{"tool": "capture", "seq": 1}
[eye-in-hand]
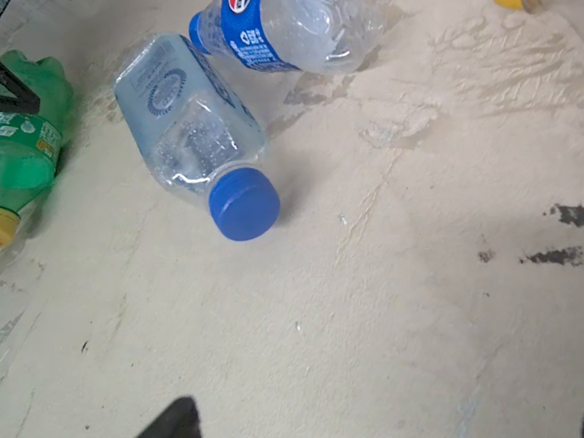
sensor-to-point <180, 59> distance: 0.286 metres
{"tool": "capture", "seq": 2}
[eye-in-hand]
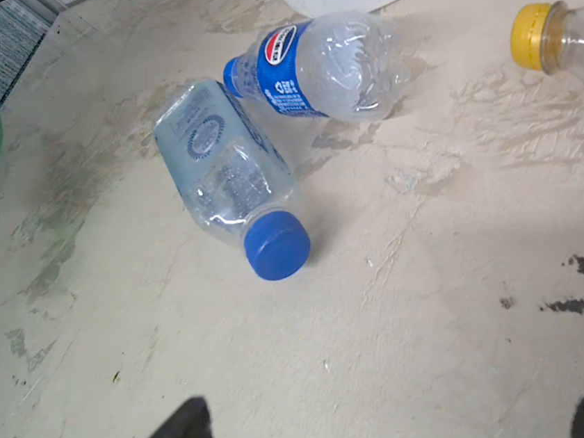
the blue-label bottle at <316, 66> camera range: 0.251 metres
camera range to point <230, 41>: 0.445 metres
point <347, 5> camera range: 0.340 metres
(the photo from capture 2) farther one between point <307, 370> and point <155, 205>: point <155, 205>
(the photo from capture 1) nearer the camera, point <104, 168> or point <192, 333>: point <192, 333>
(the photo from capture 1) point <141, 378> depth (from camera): 0.290 metres
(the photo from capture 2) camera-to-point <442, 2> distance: 0.299 metres
